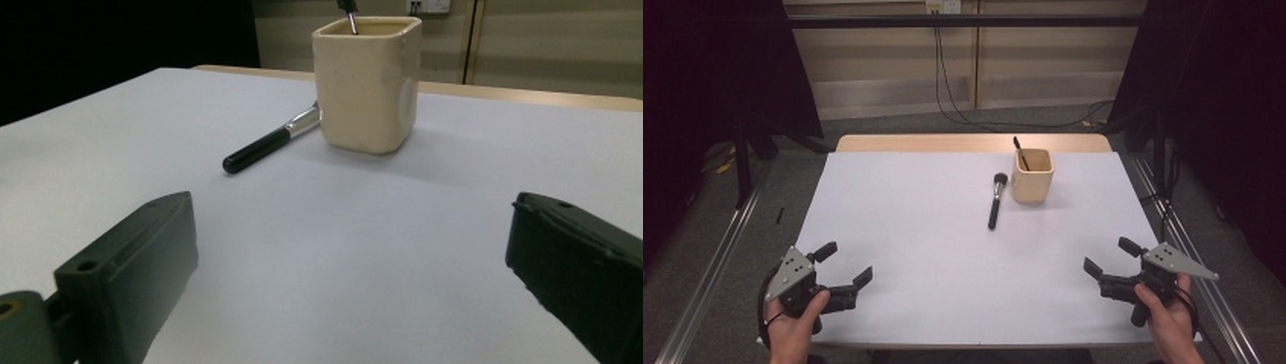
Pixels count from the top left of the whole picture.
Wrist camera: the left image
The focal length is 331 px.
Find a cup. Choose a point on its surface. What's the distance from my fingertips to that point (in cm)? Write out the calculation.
Where the fingertips would meet: at (347, 200), depth ≈ 11.2 cm
Cup: at (369, 82), depth ≈ 27.1 cm
Forward = object depth - fingertip depth = 27.1 - 11.2 = 15.9 cm
Right of the fingertips ≈ 3.1 cm
Down from the fingertips ≈ -8.7 cm
Straight-line distance = sqrt(forward^2 + right^2 + down^2) = sqrt(15.9^2 + 3.1^2 + (-8.7)^2) = 18.4 cm
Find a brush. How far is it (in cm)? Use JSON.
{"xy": [272, 141], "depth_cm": 33.7}
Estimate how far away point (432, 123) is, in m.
0.361
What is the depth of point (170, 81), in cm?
59.2
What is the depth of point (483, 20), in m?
1.295
